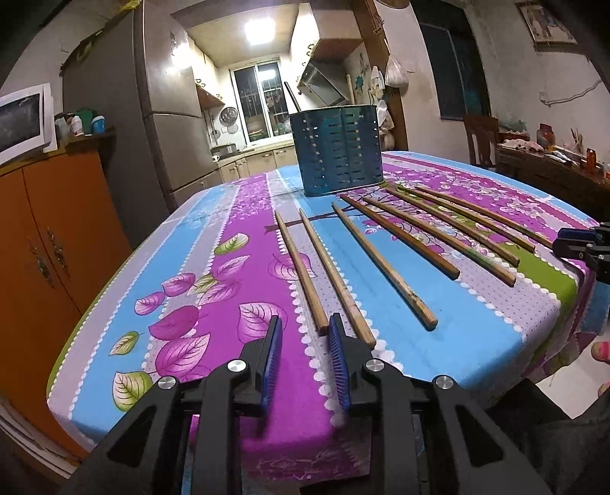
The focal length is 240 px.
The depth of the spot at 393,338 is 0.118 m.
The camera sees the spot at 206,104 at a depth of 2.511 m.
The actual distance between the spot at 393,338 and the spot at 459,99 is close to 2.276 m.
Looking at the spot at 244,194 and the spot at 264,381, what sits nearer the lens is the spot at 264,381.
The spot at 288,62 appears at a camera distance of 2.680 m.
